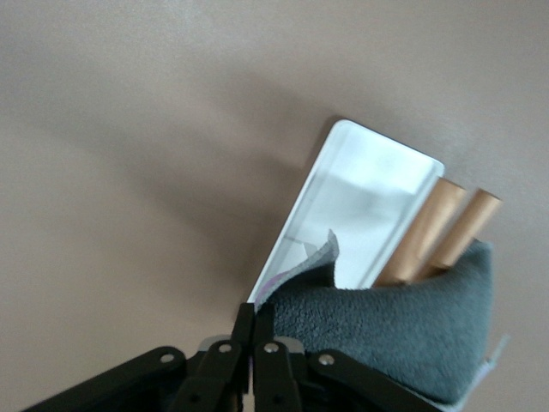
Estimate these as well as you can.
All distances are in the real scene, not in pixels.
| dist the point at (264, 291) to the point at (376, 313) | 2.2 inches. |
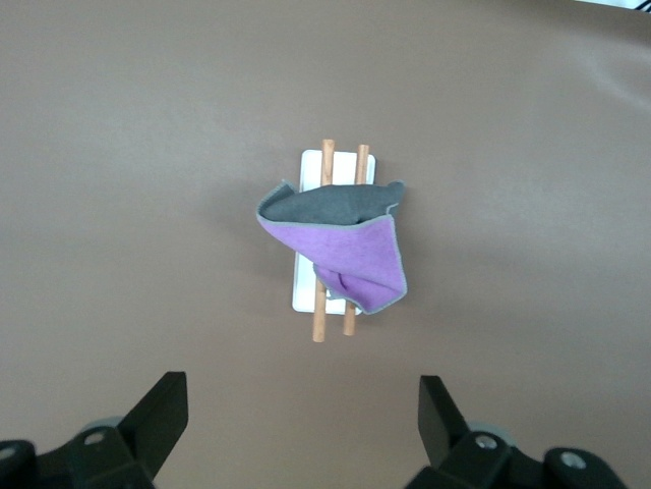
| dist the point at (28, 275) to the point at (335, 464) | 22.2 inches. |
